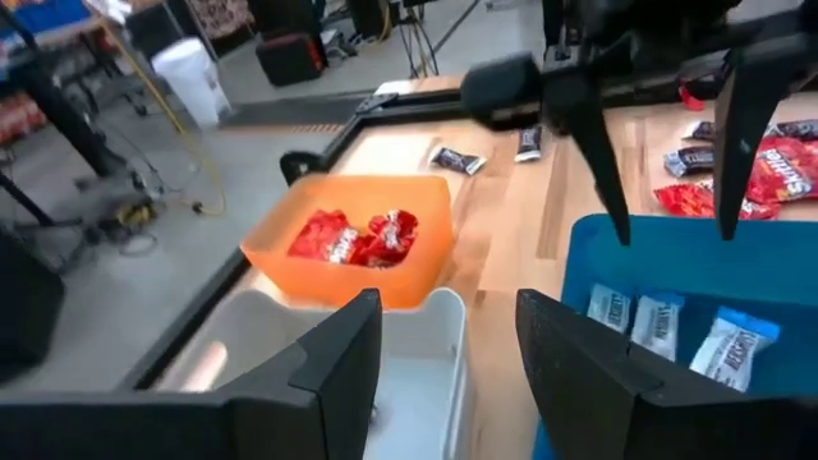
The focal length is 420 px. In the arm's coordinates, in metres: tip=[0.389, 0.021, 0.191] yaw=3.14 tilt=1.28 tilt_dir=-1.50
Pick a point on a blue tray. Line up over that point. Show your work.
Blue tray: pixel (748, 274)
Where the gripper would land: below the picture
Offset right in the picture ≈ 0.189 m
Offset up in the picture ≈ 0.132 m
Picture right, in the arm's axes = (cos(yaw), sin(yaw)) = (cos(3.14), sin(3.14)) = (-1.000, 0.002)
Picture up, in the arm's axes = (-sin(yaw), cos(yaw)) = (-0.002, -1.000)
Move = offset right · picture right + offset up · picture up = 0.189 · (-1.000, 0.002) + 0.132 · (-0.002, -1.000) = (-0.189, -0.132) m
Target = tip + move = (0.389, 0.021) + (-0.189, -0.132) = (0.200, -0.111) m
Distance to move = √((-0.189)² + (-0.132)²) = 0.231 m
Lined up before the move (within 0.02 m)? 0.231 ≥ 0.02, so no
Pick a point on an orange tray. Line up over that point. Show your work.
Orange tray: pixel (320, 281)
Where the gripper would land: below the picture
Offset right in the picture ≈ -0.130 m
Offset up in the picture ≈ 0.191 m
Picture right, in the arm's axes = (cos(yaw), sin(yaw)) = (cos(3.14), sin(3.14)) = (-1.000, 0.002)
Picture up, in the arm's axes = (-sin(yaw), cos(yaw)) = (-0.002, -1.000)
Move = offset right · picture right + offset up · picture up = -0.130 · (-1.000, 0.002) + 0.191 · (-0.002, -1.000) = (0.130, -0.191) m
Target = tip + move = (0.389, 0.021) + (0.130, -0.191) = (0.519, -0.170) m
Distance to move = √(0.130² + (-0.191)²) = 0.231 m
Lined up before the move (within 0.02 m)? 0.231 ≥ 0.02, so no
